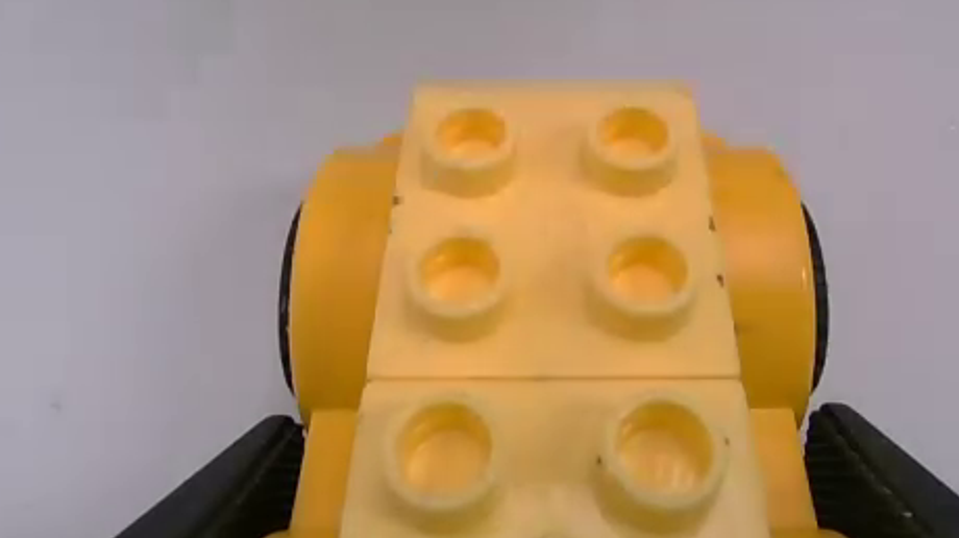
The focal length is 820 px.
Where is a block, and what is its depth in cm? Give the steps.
Position in the image: (530, 518)
Edges: (342, 517), (764, 517)
Size in the image = 764 - 342 = 422 px
True size ~ 3.2 cm
Distance from the camera = focal length * true size / size in the image = 820 * 3.2 / 422 = 6.2 cm
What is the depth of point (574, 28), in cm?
15.6
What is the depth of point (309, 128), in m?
0.138
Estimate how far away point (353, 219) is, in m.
0.088
